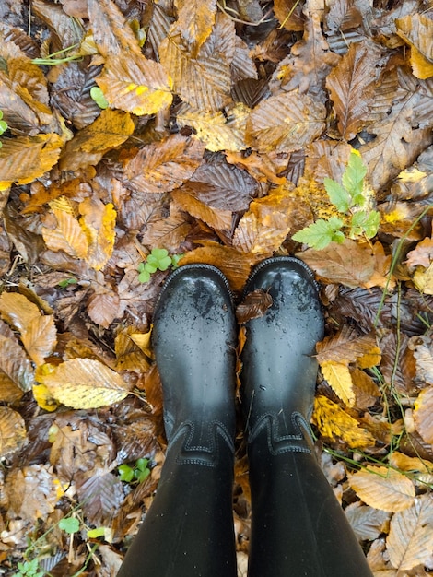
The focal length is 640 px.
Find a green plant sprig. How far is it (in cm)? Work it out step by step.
Pixel: (346, 206)
Edges: (321, 249), (366, 167)
Size in pixels = √((366 − 321)² + (249 − 167)²) = 94 px
Actual size ≈ 10.1 cm
Depth = focal length × actual size / size in pixels = 640 × 10.1 / 94 = 68.8 cm
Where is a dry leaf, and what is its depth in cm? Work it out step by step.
Pixel: (85, 383)
Edges: (39, 378), (128, 391)
Size in pixels = √((128 − 39)² + (391 − 378)²) = 90 px
Actual size ≈ 10.8 cm
Depth = focal length × actual size / size in pixels = 640 × 10.8 / 90 = 76.8 cm
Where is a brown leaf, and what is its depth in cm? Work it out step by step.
Pixel: (353, 88)
Edges: (345, 139), (360, 42)
Size in pixels = √((360 − 345)² + (139 − 42)²) = 98 px
Actual size ≈ 10.7 cm
Depth = focal length × actual size / size in pixels = 640 × 10.7 / 98 = 69.9 cm
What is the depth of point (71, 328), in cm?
78.5
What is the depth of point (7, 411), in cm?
78.1
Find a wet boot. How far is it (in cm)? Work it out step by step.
Pixel: (193, 433)
Edges: (184, 574), (201, 264)
Size in pixels = √((201 − 184)² + (574 − 264)²) = 310 px
Actual size ≈ 35.1 cm
Depth = focal length × actual size / size in pixels = 640 × 35.1 / 310 = 72.5 cm
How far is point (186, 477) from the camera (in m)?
0.67
